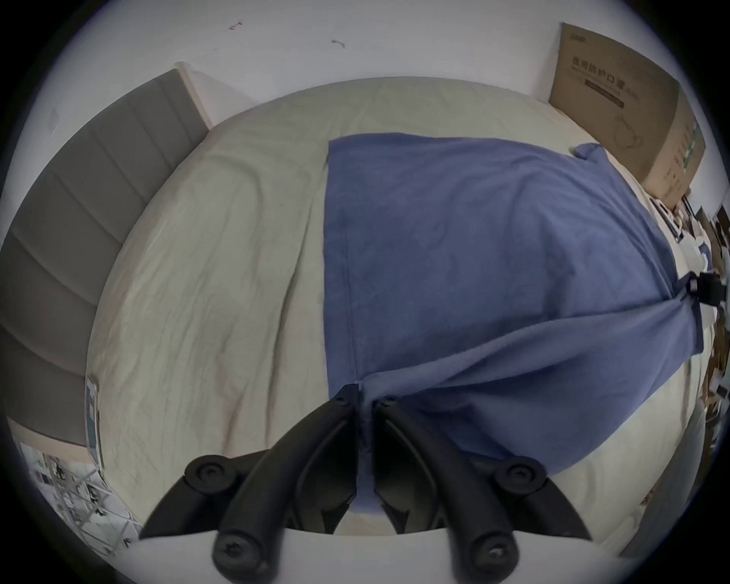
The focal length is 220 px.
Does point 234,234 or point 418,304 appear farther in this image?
point 234,234

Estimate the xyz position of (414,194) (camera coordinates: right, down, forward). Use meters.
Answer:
(0.048, -0.095, 0.193)

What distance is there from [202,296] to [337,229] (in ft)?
0.486

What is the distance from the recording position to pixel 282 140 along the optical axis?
0.296 metres

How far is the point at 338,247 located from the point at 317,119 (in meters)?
0.339

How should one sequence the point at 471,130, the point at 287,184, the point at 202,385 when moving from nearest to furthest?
the point at 202,385
the point at 287,184
the point at 471,130

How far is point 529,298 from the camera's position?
134 mm

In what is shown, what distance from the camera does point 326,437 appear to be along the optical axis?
63 mm

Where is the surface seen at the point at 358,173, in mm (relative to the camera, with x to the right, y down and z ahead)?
(-8, -134, 218)

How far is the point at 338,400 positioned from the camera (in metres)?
0.087

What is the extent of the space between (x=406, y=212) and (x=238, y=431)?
225mm

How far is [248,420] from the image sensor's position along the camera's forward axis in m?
0.123

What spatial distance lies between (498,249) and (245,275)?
22.1cm

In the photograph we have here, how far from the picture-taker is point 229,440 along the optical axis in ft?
0.380

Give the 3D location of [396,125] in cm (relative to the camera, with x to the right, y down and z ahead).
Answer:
(4.9, -26.5, 27.2)

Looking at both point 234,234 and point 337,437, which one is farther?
point 234,234

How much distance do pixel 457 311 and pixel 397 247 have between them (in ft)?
0.222

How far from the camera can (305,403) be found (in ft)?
0.412

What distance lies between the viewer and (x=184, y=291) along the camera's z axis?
0.181m

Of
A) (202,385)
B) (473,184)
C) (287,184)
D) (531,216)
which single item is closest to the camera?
(202,385)

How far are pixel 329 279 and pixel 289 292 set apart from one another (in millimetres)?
33

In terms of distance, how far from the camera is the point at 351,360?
13.5cm

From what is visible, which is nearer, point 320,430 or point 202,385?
point 320,430
